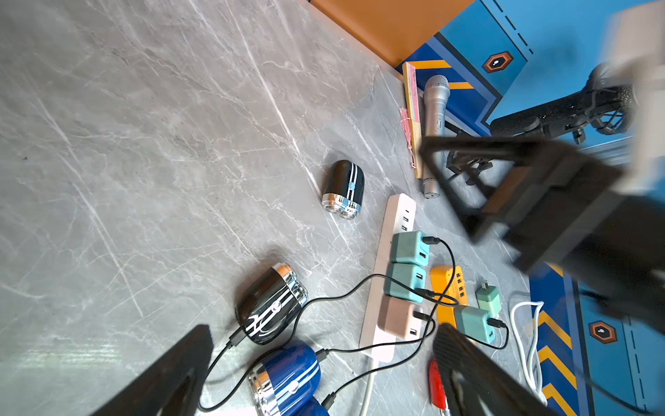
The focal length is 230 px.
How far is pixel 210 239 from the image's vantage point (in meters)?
0.240

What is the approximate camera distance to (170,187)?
228mm

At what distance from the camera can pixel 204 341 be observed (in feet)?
0.288

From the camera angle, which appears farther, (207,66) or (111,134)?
(207,66)

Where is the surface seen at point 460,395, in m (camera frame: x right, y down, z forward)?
(0.049, 0.065, 0.084)

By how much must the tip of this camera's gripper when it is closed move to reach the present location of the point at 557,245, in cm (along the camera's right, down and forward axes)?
(11.8, -3.1, 2.3)

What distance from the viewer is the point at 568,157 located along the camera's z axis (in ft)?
0.366

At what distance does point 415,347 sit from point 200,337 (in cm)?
38.2

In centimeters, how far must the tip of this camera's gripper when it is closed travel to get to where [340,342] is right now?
24.0

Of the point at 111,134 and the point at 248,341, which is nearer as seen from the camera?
the point at 111,134

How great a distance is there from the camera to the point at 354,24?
1.349 ft

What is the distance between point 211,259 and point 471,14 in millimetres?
500

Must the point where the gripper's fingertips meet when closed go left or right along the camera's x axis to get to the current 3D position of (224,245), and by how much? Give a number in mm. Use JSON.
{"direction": "left", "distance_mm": 106}

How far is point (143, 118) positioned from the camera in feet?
0.737

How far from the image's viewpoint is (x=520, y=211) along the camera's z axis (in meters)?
0.125

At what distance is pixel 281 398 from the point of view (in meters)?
0.222

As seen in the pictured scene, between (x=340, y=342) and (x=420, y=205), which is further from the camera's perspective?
(x=420, y=205)

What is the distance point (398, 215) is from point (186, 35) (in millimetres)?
342

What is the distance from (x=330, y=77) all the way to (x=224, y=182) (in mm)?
224

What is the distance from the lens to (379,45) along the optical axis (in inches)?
17.41

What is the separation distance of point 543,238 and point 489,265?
496 millimetres

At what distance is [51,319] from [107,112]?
0.537ft

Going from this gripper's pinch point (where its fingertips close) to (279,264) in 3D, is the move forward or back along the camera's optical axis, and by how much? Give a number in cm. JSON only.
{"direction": "forward", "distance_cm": 15.5}

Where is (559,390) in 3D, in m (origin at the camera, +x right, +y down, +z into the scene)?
(0.600, 0.443, 0.593)

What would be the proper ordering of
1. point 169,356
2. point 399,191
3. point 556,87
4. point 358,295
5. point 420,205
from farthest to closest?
point 556,87 → point 420,205 → point 399,191 → point 358,295 → point 169,356

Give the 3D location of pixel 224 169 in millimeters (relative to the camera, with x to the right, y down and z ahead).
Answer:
(-110, -36, 257)

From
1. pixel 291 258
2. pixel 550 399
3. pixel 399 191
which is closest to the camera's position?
pixel 291 258
